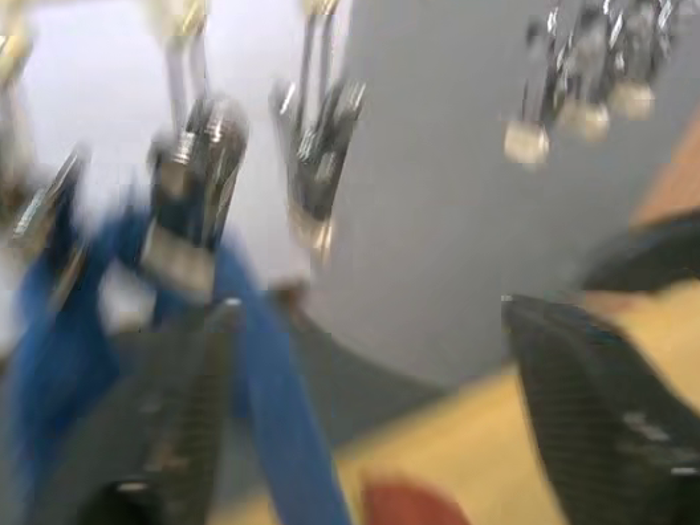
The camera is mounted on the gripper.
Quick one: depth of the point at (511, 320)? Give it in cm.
10 centimetres
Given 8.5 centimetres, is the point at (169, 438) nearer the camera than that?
yep
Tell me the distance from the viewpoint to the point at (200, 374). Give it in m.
0.07 metres
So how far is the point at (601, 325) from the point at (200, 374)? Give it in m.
0.06 metres
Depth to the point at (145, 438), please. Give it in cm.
6 centimetres
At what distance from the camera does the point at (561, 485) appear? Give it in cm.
8 centimetres
